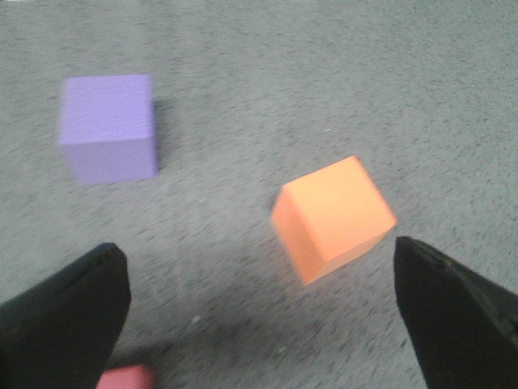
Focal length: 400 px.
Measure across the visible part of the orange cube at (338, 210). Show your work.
Physical span ≈ 8.6 cm
Opposite edges: (281, 242), (378, 189)
Span in the image = √((378 − 281)² + (242 − 189)²) = 111 px
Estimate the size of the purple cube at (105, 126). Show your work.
Physical span ≈ 8.1 cm
Opposite edges: (102, 76), (110, 182)
Span in the image = √((110 − 102)² + (182 − 76)²) = 106 px
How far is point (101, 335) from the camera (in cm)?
8.9
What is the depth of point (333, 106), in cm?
38.8
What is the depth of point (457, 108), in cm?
40.6
